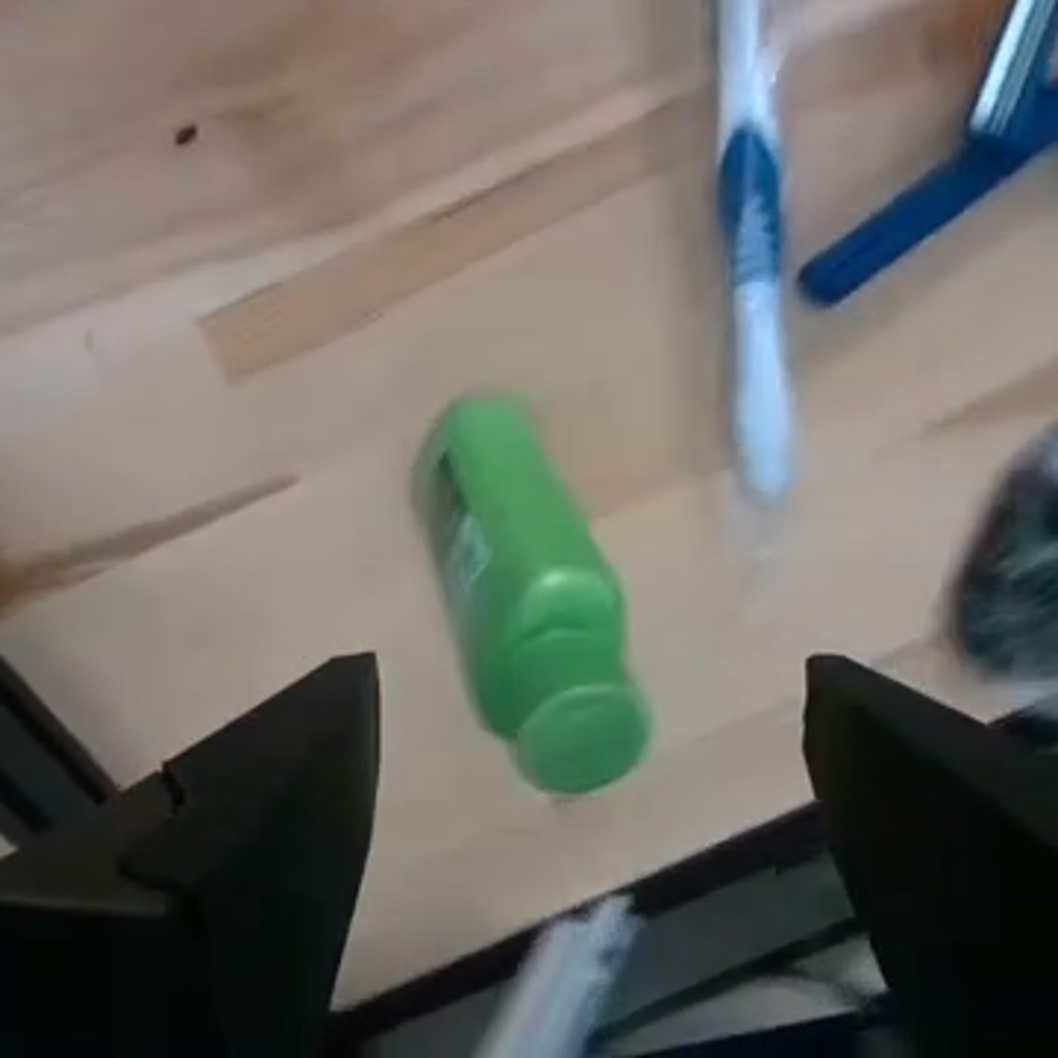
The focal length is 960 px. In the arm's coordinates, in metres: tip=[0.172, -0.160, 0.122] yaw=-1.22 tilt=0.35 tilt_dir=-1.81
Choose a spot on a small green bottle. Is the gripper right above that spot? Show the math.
Small green bottle: at (536, 598)
Where the gripper would land: (383, 347)
Error right in the picture ≈ 0.011 m
Error up in the picture ≈ -0.018 m
Picture right, in the arm's axes = (cos(yaw), sin(yaw)) = (cos(-1.22), sin(-1.22)) = (0.344, -0.939)
Picture up, in the arm's axes = (-sin(yaw), cos(yaw)) = (0.939, 0.344)
Move = error right × picture right + error up × picture up = 0.011 × (0.344, -0.939) + (-0.018) × (0.939, 0.344) = (-0.013, -0.017) m
Goal = tip + move = (0.172, -0.160) + (-0.013, -0.017) = (0.159, -0.177) m
Distance to move = √((-0.013)² + (-0.017)²) = 0.021 m
Lined up (within 0.02 m)? 0.021 ≥ 0.02, so no
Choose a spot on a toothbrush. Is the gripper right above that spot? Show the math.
Toothbrush: at (745, 77)
Where the gripper would land: (383, 347)
Error right in the picture ≈ 0.076 m
Error up in the picture ≈ 0.054 m
Picture right, in the arm's axes = (cos(yaw), sin(yaw)) = (cos(-1.22), sin(-1.22)) = (0.344, -0.939)
Picture up, in the arm's axes = (-sin(yaw), cos(yaw)) = (0.939, 0.344)
Move = error right × picture right + error up × picture up = 0.076 × (0.344, -0.939) + 0.054 × (0.939, 0.344) = (0.077, -0.053) m
Goal = tip + move = (0.172, -0.160) + (0.077, -0.053) = (0.249, -0.213) m
Distance to move = √(0.077² + (-0.053)²) = 0.093 m
Lined up (within 0.02 m)? 0.093 ≥ 0.02, so no
